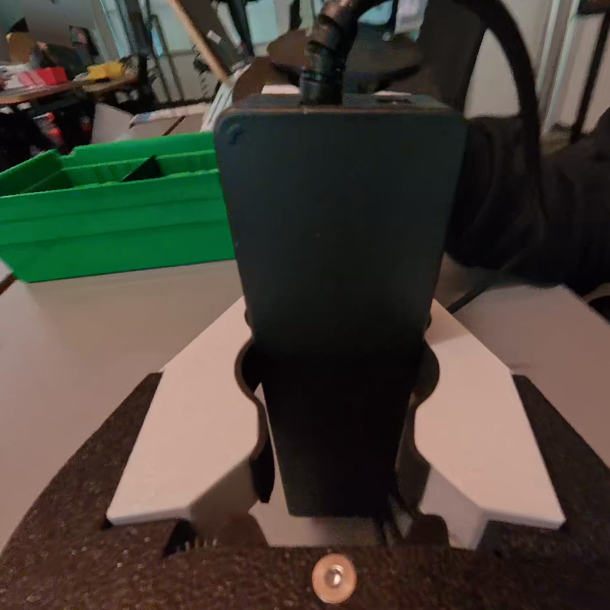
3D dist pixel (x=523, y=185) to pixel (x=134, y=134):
1298mm
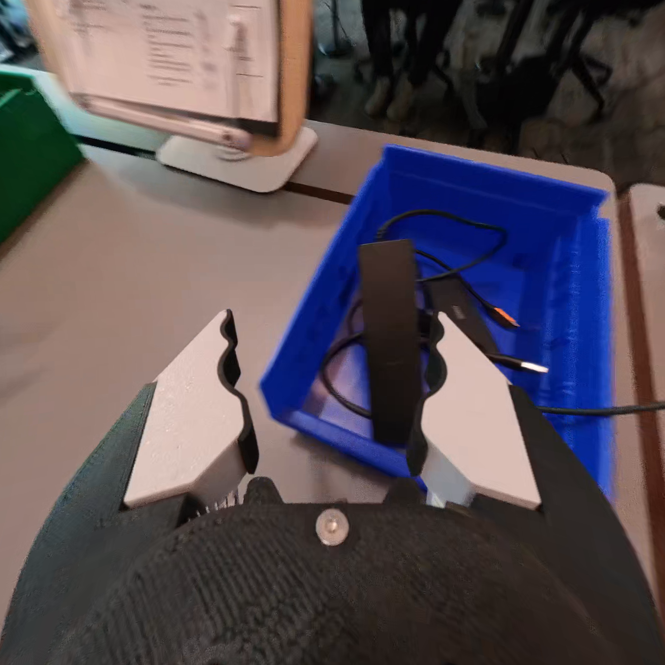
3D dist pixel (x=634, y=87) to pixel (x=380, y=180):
2718mm
